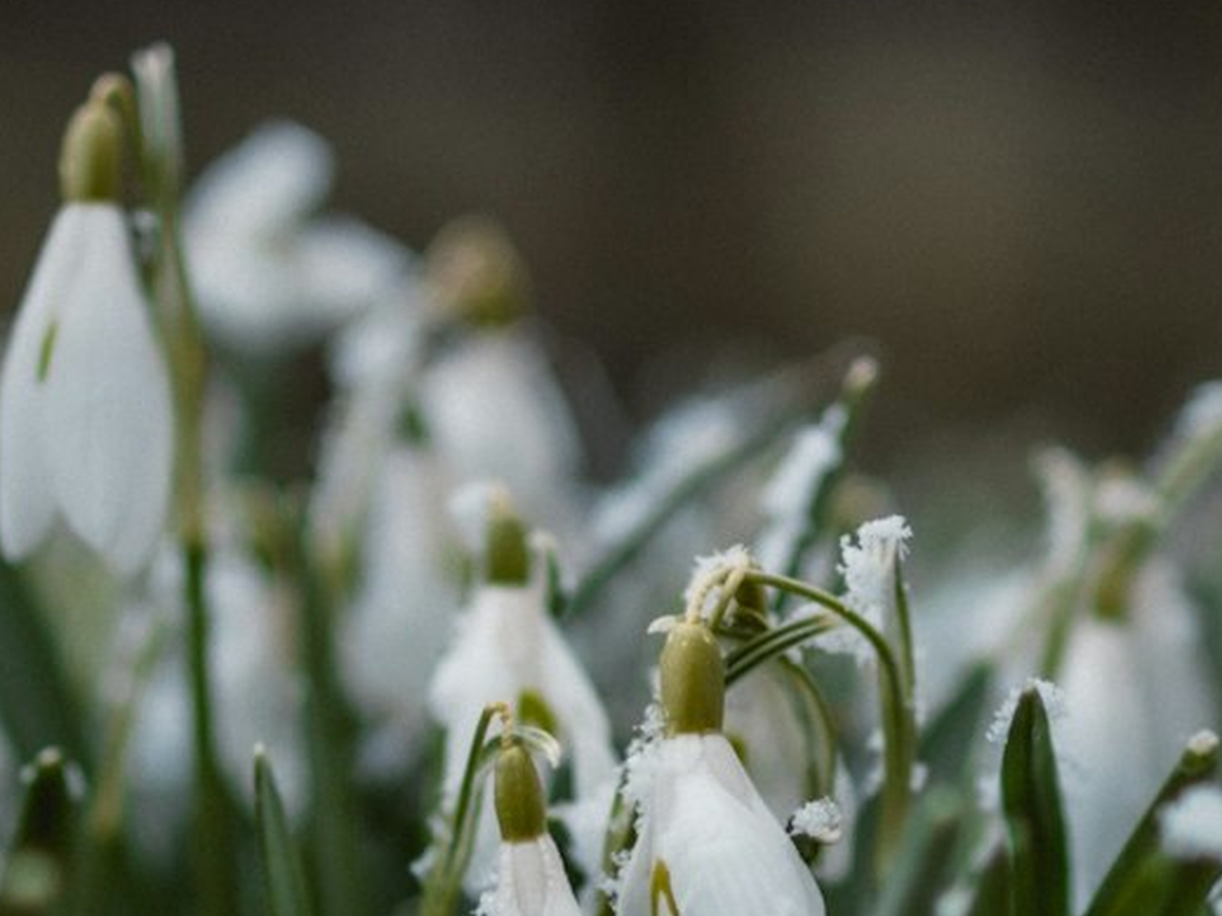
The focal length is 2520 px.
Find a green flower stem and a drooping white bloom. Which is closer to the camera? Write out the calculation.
Green flower stem: at (888, 698), depth ≈ 13.2 cm
Drooping white bloom: at (83, 380), depth ≈ 15.4 cm
Depths: 13.2 < 15.4
Answer: green flower stem
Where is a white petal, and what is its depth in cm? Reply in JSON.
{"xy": [109, 399], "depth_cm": 15.4}
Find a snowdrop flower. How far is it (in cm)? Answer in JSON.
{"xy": [712, 893], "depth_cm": 12.5}
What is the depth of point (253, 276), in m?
0.221
